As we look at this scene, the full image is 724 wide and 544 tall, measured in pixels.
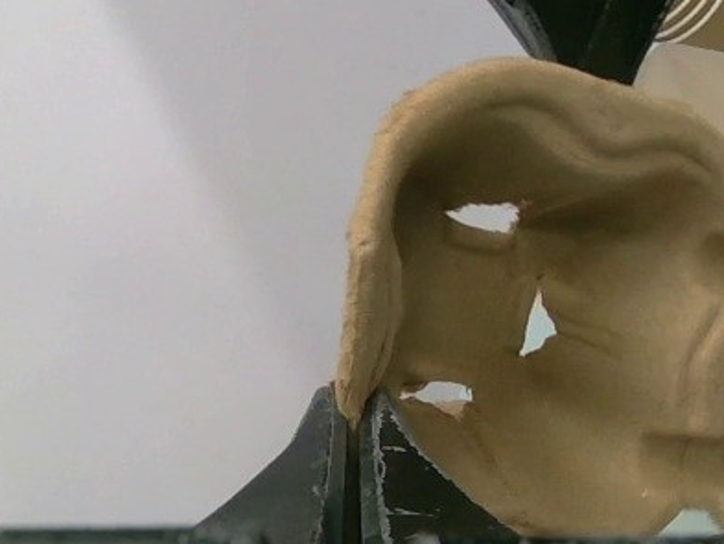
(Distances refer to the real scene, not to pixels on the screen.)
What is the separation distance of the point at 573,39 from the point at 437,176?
129 mm

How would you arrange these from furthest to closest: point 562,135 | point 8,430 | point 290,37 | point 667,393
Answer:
point 290,37, point 8,430, point 667,393, point 562,135

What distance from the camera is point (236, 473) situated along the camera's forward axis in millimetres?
751

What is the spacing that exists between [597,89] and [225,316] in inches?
25.19

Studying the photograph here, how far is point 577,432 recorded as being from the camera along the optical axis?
183mm

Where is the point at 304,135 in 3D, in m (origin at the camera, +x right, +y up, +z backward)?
(-0.062, 0.146, -0.787)

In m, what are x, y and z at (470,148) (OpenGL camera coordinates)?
(0.022, 0.025, -0.149)

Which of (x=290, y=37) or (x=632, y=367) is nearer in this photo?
(x=632, y=367)

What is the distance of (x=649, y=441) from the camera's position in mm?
177

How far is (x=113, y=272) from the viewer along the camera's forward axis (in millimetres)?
701

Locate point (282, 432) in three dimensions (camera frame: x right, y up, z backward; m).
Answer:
(-0.086, -0.174, -0.774)

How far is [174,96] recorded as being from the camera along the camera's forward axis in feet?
2.389

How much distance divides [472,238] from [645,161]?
4.6 cm

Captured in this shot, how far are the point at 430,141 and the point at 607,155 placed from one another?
0.130ft

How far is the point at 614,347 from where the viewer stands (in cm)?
18.2

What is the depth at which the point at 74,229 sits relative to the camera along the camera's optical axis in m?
0.687

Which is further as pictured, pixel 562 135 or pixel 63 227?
pixel 63 227

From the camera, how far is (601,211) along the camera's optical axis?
0.171 metres

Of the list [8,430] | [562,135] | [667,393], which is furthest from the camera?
[8,430]

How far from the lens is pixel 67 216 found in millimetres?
684

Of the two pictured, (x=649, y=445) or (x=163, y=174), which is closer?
(x=649, y=445)

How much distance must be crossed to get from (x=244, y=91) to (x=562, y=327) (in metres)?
0.629

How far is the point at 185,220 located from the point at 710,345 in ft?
2.045
